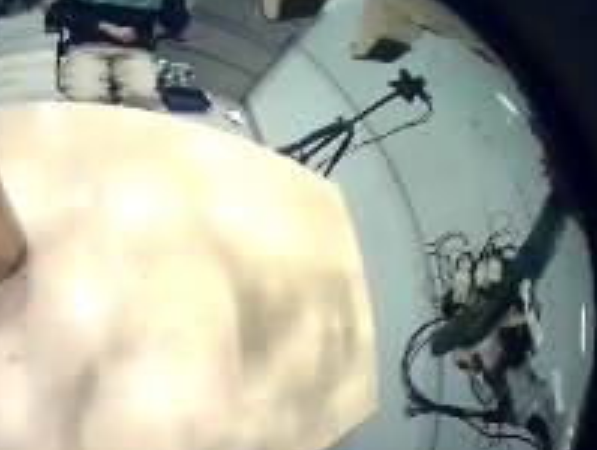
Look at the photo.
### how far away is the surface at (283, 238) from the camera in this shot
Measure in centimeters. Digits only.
53

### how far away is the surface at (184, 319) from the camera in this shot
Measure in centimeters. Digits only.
27

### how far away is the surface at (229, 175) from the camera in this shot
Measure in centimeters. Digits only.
49

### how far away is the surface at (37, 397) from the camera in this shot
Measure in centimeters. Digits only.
7

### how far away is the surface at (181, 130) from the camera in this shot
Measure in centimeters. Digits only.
46

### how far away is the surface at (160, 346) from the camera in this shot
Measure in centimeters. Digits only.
22

